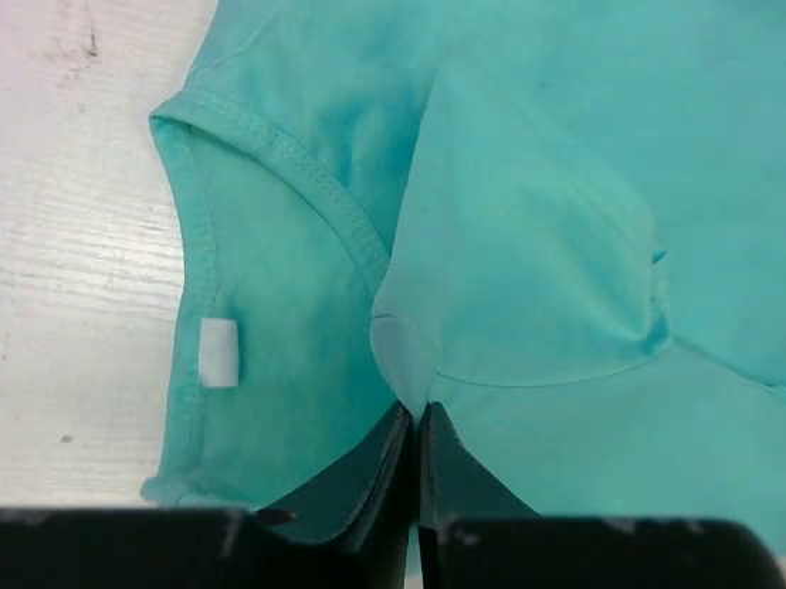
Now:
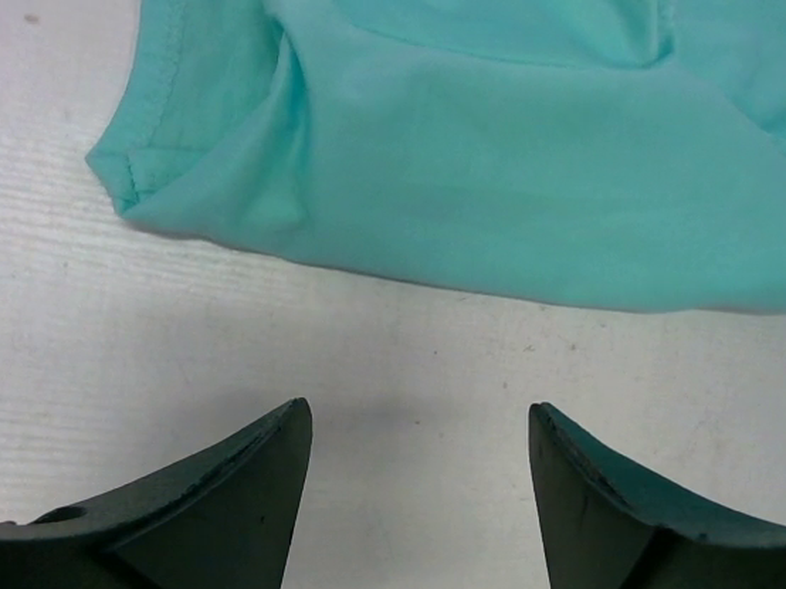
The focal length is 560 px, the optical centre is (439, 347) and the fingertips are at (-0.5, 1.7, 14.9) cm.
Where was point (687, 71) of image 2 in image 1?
[686, 347]
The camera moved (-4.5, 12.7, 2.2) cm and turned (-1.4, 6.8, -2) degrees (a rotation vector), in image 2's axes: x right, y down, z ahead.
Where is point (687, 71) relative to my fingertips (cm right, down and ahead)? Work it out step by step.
Same point in image 1: (686, 347)
Lens distortion: small
Without the rotation = (686, 347) rotated by (1.4, -6.8, 2) degrees = (610, 341)
Parallax in y = 341 - 71 = 270 px
Pixels from centre = 341 - 347 = -6 px
Depth = (focal length * move down - pixels from centre * move ahead) / parallax = (560 * 12.7 - (-6) * 2.2) / 270 = (7112 - (-13.2)) / 270 = 7125.2 / 270 = 26.4 cm
Right of the camera ~ 11.8 cm
Down from the camera ~ -13.2 cm
Offset = (right, down, depth) - fingertips = (11.8, -13.2, 26.4) - (-0.5, 1.7, 14.9) = (12.3, -14.9, 11.5) cm
Between the fingers? no
